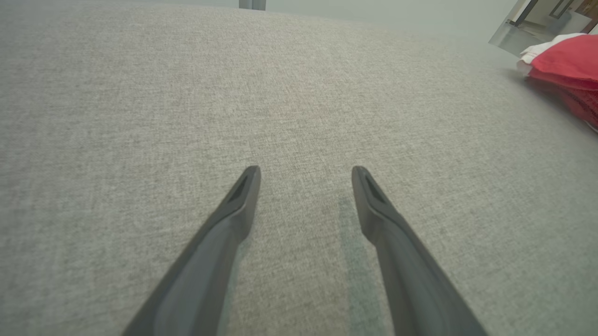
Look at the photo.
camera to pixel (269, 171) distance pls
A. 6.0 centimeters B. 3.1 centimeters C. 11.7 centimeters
C
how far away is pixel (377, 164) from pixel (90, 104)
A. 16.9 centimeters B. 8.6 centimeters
A
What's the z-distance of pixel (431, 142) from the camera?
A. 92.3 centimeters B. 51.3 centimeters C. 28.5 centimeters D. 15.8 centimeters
D
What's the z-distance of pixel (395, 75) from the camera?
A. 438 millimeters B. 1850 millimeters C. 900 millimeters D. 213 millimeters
D
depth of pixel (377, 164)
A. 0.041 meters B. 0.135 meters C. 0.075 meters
B
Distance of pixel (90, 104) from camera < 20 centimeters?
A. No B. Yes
B
